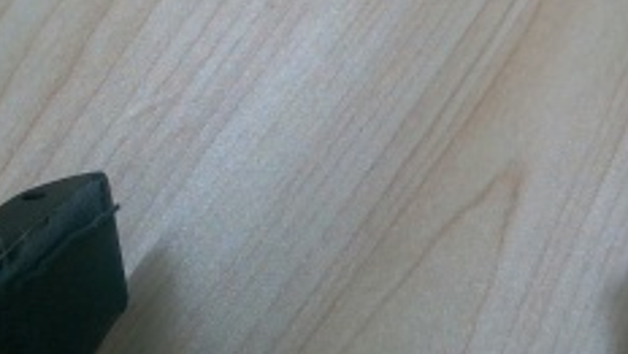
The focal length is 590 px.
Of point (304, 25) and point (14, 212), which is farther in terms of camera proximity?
point (304, 25)

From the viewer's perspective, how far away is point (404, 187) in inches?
4.12

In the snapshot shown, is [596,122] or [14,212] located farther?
[596,122]

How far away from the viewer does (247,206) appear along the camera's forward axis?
10.5 centimetres

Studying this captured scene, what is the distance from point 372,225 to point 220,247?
0.087 feet

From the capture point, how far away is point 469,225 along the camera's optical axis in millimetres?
101

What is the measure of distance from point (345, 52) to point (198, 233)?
45 mm

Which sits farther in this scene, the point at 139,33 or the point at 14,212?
the point at 139,33

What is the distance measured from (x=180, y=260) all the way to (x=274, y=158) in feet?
0.081

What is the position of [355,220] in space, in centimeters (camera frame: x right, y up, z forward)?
(0.8, -0.8, 10.3)

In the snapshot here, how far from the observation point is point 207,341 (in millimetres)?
96

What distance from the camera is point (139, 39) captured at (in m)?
0.122

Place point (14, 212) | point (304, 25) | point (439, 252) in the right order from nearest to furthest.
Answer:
point (14, 212) → point (439, 252) → point (304, 25)

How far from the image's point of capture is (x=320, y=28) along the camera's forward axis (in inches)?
4.74

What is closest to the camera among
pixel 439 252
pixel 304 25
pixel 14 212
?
pixel 14 212

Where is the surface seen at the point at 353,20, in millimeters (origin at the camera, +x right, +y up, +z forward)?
(8, 32, 121)

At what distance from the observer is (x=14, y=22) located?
0.412 ft

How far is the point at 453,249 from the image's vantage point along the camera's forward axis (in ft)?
0.326

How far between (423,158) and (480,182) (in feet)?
0.037

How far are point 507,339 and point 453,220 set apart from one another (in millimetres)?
22

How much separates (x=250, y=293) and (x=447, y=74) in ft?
0.184

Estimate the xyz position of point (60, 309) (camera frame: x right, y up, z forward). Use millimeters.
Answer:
(-32, -17, 76)

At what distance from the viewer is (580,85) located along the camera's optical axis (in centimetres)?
11.1
